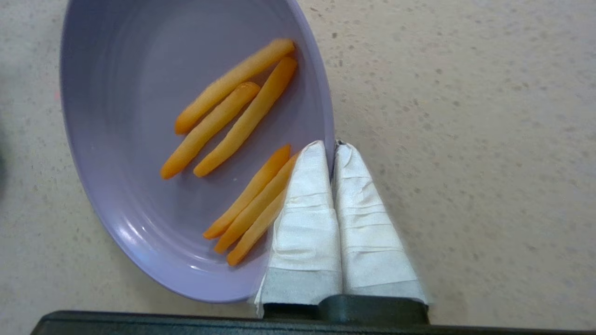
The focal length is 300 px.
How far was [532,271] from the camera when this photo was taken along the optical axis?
19.2cm

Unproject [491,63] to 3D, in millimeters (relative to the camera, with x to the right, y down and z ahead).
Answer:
(119, -65, 185)

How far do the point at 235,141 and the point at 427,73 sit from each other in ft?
0.425

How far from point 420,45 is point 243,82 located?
0.384 feet

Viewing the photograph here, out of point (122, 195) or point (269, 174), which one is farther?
point (122, 195)

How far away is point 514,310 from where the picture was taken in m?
0.195

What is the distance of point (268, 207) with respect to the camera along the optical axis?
6.31 inches

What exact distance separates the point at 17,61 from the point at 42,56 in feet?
0.076

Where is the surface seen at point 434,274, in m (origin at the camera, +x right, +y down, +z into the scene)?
(0.091, 0.072, 0.203)

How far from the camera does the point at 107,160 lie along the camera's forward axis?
0.674ft

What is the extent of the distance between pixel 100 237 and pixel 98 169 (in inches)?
2.76

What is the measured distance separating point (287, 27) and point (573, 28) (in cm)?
17.0

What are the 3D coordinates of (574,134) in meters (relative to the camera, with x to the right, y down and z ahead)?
(0.166, -0.021, 0.181)

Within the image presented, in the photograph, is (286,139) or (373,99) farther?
(373,99)

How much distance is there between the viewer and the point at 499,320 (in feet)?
0.642

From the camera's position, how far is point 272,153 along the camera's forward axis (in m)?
0.167

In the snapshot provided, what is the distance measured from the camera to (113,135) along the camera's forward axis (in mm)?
205

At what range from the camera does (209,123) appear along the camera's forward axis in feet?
0.568

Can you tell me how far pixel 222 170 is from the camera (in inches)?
7.27

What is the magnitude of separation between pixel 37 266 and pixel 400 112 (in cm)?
31.4
